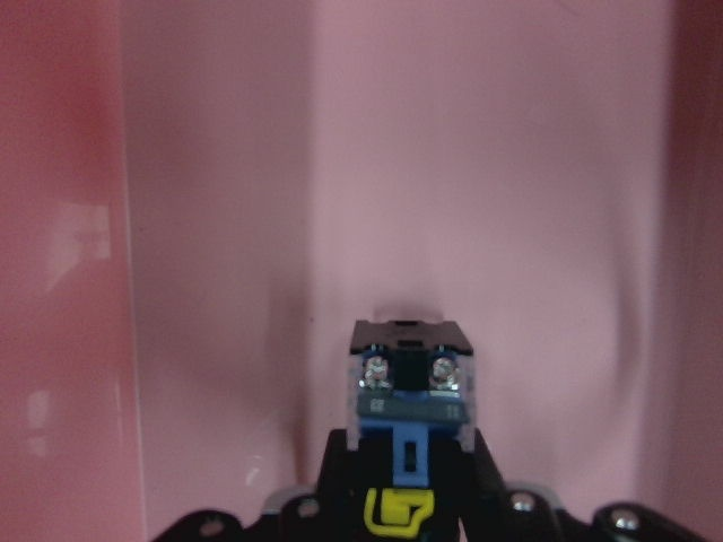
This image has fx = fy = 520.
**Question:** distance camera the point at column 695, row 469
**Answer:** Approx. 15.6 cm.

**Question:** Along the viewing direction, how far away is the point at column 578, row 243?
**Answer:** Approx. 15.4 cm.

**Question:** From the point at column 578, row 243, how far is the point at column 695, row 469?
**Answer:** Approx. 7.7 cm.

**Question:** Of the point at column 198, row 326 and the point at column 432, row 438, which lies nearer to the camera?
**Answer:** The point at column 432, row 438.

**Question:** I'd like the distance from the camera to the point at column 362, row 96.
**Answer:** Approx. 15.5 cm.

**Question:** How far are the point at column 362, row 96 and the point at column 276, row 339 from each other?
**Answer:** Approx. 7.9 cm.

**Question:** i need the depth for the point at column 276, row 339
**Answer:** Approx. 16.7 cm.

**Question:** Looking at this photo, what's the depth of the point at column 284, row 147?
**Answer:** Approx. 15.9 cm.

